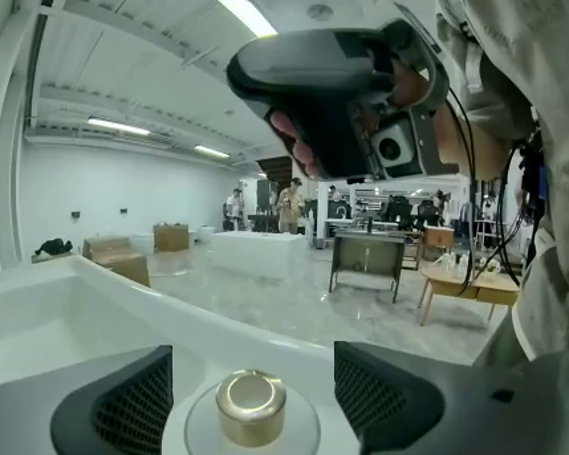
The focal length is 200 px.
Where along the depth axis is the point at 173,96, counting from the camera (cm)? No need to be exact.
About 279 centimeters

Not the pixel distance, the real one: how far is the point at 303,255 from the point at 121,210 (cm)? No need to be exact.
About 429 centimeters

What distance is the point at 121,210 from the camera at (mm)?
About 3857 millimeters

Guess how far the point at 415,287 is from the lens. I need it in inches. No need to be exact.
About 103 inches

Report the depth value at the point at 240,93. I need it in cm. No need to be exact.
About 12 centimeters

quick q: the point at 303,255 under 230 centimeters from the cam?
No

